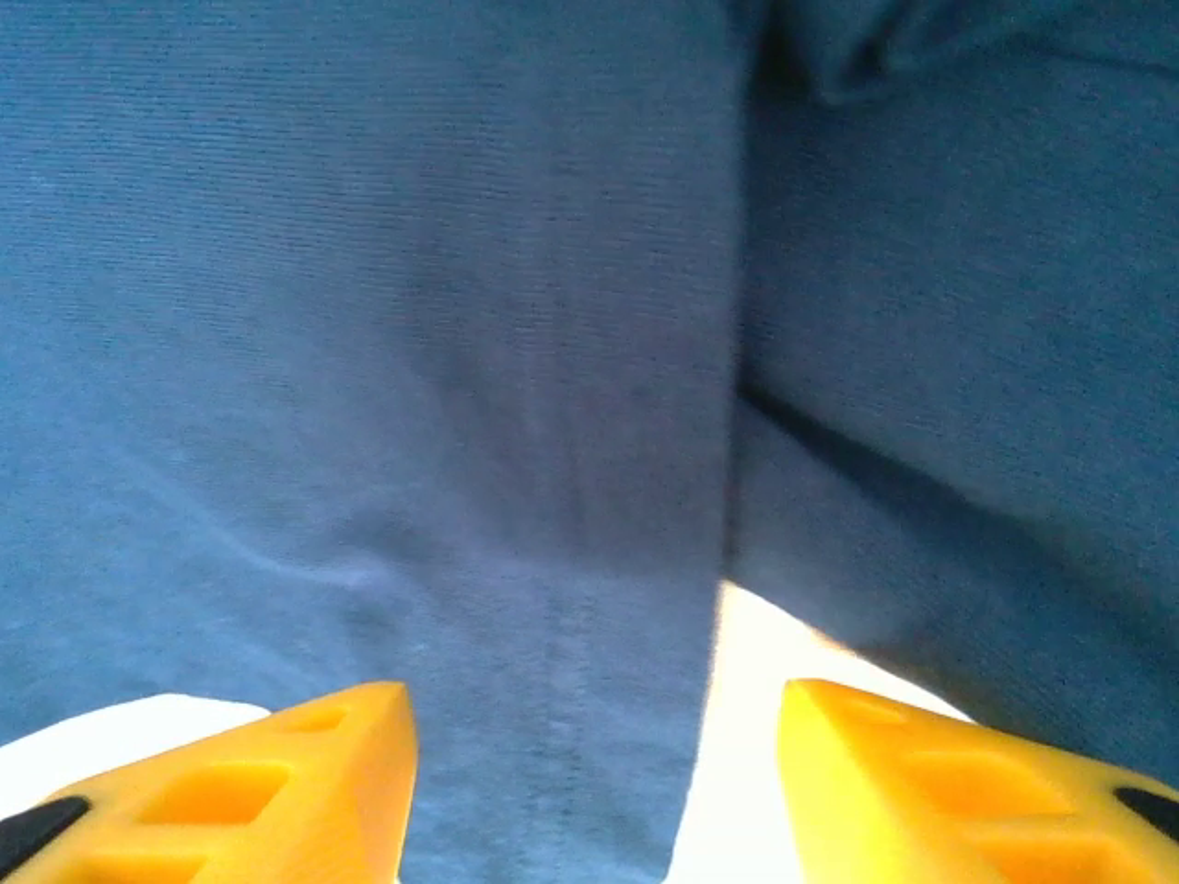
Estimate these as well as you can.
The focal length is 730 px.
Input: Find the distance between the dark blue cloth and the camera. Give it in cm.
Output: 9.3 cm.
